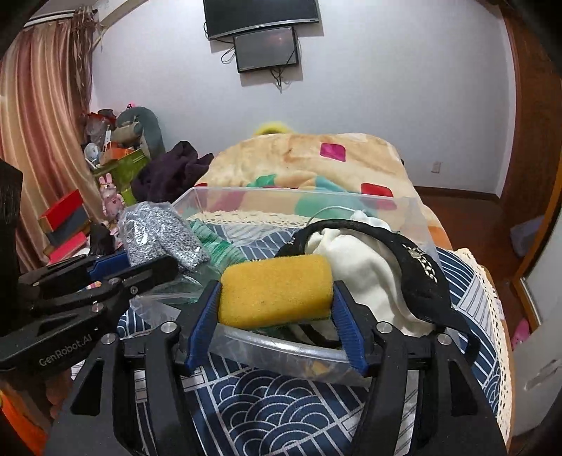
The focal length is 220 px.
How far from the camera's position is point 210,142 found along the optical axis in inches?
59.20

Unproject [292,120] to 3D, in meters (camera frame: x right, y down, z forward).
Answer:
(0.121, -0.765, 1.326)

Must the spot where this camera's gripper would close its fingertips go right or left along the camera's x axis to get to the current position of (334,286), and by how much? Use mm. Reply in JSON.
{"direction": "right", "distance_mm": 29}

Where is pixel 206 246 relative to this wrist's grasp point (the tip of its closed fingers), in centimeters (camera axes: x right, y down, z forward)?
(-5.7, -2.6, 4.2)

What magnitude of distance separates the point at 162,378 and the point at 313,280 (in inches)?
3.24

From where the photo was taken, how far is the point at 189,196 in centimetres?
24.7

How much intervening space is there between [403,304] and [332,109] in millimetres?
1448

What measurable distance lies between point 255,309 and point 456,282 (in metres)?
0.205

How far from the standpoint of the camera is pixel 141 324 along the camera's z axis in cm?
18.0

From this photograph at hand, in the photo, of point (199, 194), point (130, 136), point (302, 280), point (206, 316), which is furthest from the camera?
point (130, 136)

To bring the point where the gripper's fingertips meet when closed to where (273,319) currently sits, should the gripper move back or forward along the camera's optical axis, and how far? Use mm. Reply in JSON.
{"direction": "back", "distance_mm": 28}

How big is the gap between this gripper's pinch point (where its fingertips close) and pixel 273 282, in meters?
0.023

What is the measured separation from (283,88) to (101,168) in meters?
1.423

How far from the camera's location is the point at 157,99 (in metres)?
1.293

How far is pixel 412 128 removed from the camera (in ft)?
3.856

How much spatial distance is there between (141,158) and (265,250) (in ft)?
5.293

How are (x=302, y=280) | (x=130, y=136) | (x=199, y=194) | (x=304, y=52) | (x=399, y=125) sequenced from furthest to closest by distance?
1. (x=130, y=136)
2. (x=399, y=125)
3. (x=304, y=52)
4. (x=199, y=194)
5. (x=302, y=280)

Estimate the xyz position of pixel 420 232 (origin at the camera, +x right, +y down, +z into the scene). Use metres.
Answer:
(0.116, 0.000, 0.146)

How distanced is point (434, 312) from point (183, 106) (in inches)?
69.90

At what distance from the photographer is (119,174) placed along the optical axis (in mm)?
1211

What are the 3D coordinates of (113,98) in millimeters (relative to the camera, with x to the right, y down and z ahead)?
(-1462, -1228, 1264)

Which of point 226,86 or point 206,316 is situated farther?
point 226,86

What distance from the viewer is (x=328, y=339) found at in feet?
0.386

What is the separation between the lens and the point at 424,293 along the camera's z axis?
0.083 metres

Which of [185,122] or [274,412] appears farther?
[185,122]

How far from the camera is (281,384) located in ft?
0.433
